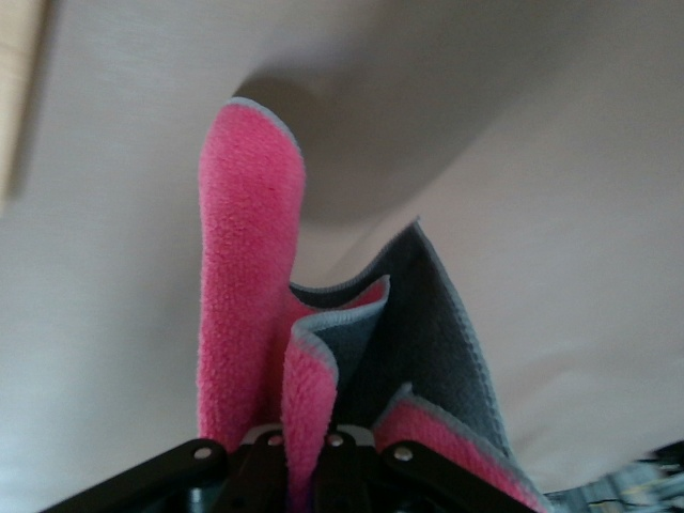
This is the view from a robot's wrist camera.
the point at (577, 404) vs the point at (293, 429) depth delta (millimeters) ... 399
the point at (143, 195) vs the point at (235, 205) depth delta (millimeters) ... 71
the point at (40, 148) vs the point at (464, 403) depth delta (millimeters) ... 79
range to the point at (50, 331) (millimeters) ... 348
